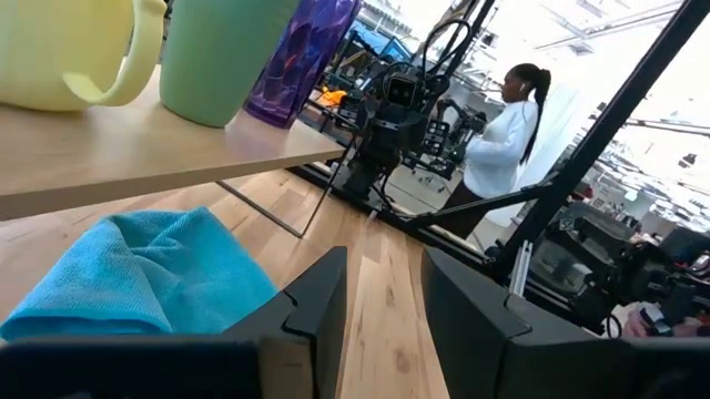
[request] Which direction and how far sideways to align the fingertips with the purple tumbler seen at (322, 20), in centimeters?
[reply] Probably 4.8 cm left.
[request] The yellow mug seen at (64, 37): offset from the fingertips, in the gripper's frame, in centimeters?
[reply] Move the gripper 14.1 cm left, 7.1 cm up and 7.7 cm forward.
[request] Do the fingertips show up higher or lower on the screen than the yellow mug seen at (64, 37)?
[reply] In the photo, the fingertips appear lower than the yellow mug seen at (64, 37).
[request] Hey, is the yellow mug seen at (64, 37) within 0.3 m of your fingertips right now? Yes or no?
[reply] Yes.
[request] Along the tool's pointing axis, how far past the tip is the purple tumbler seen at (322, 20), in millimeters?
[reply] 316 mm forward.
